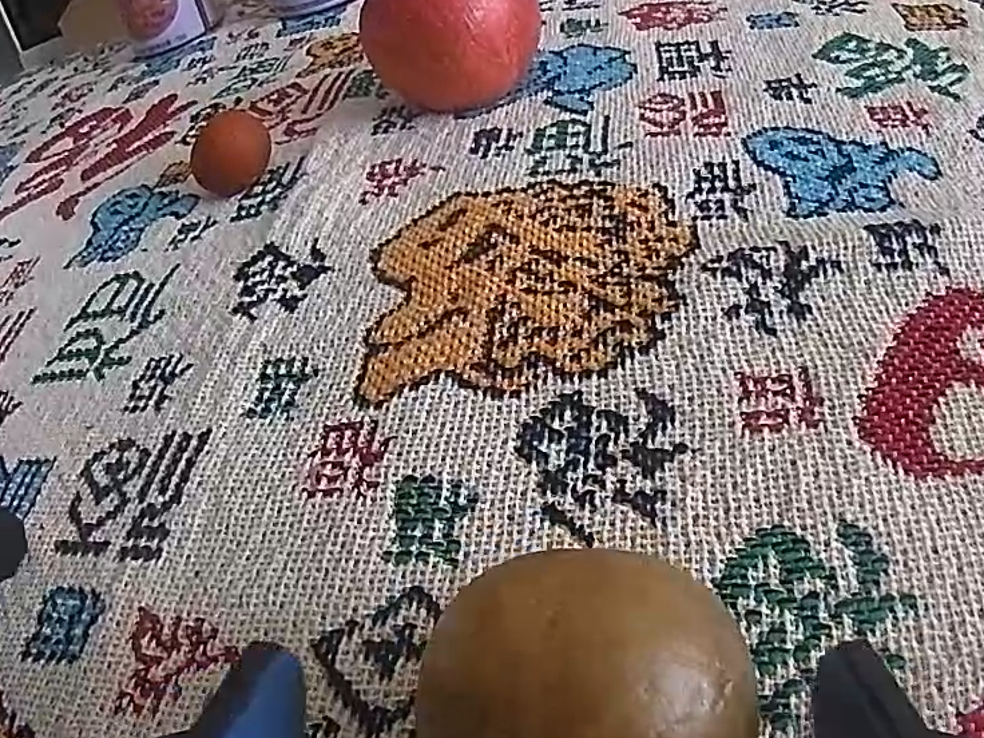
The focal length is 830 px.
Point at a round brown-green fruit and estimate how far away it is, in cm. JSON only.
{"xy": [582, 689], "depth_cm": 9.4}
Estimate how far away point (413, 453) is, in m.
0.177
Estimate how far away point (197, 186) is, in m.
0.296
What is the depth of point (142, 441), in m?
0.197
